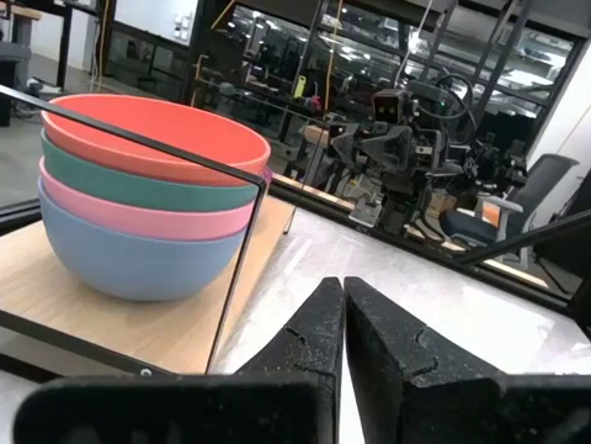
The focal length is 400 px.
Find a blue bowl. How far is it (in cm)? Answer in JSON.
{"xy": [138, 269], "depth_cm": 25.1}
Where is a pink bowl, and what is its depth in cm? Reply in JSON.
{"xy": [158, 223], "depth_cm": 23.4}
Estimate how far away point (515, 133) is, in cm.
456.4
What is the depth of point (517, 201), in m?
2.447
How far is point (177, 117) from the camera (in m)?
0.335
